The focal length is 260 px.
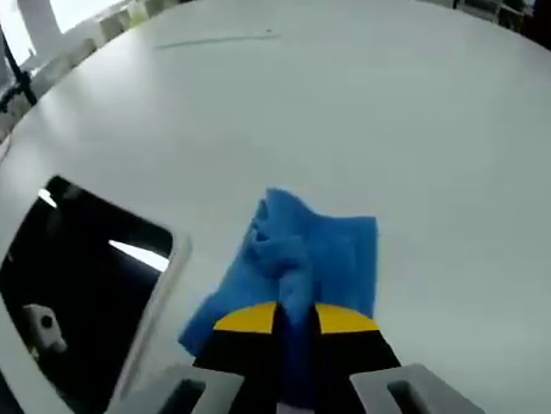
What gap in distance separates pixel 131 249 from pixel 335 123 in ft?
0.615

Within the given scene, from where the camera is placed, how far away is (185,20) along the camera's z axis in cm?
55.2

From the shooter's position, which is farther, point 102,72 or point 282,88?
point 102,72

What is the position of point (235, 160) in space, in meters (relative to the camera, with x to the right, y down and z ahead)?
(-0.031, -0.036, 0.196)

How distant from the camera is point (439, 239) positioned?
5.43 inches

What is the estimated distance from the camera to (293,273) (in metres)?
0.116

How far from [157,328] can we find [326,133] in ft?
0.617

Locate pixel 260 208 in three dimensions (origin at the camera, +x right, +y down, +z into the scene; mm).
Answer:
(-8, 1, 146)

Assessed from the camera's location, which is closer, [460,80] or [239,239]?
[239,239]

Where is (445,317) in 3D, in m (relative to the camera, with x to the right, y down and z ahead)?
(0.094, 0.064, 0.112)

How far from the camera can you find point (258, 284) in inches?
4.93

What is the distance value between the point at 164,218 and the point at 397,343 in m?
0.168

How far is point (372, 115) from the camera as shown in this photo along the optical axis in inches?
8.26

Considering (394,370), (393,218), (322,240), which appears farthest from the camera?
(393,218)

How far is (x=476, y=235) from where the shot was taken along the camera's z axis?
0.134 metres

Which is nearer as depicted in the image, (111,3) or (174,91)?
(174,91)

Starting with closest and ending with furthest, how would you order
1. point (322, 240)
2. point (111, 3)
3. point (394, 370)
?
point (394, 370) < point (322, 240) < point (111, 3)

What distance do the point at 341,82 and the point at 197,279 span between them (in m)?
0.235

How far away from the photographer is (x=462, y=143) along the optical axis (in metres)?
0.180

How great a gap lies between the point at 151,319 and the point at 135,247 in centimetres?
5.1

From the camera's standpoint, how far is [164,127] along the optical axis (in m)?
0.237

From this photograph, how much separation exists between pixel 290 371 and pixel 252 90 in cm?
25.3

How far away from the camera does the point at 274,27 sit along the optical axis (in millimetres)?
383
